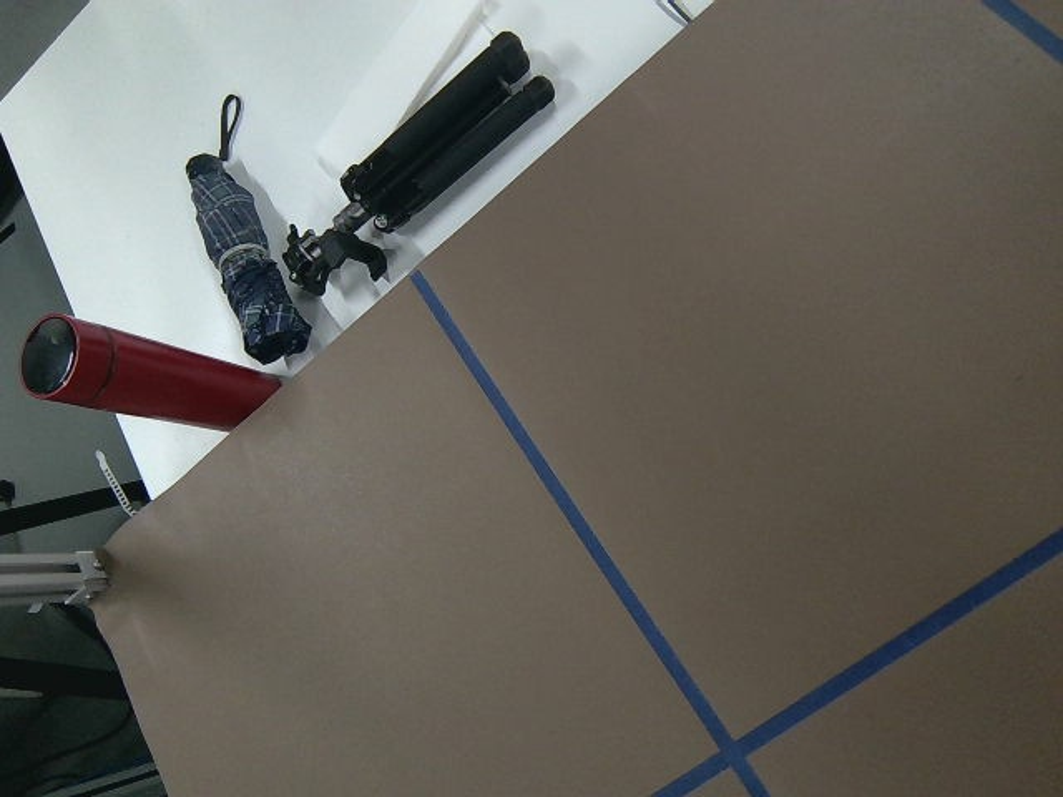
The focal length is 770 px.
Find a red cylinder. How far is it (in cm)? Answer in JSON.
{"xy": [83, 364], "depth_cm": 55.8}
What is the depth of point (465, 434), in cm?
56.2
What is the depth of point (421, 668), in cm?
54.6
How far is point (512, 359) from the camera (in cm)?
55.7
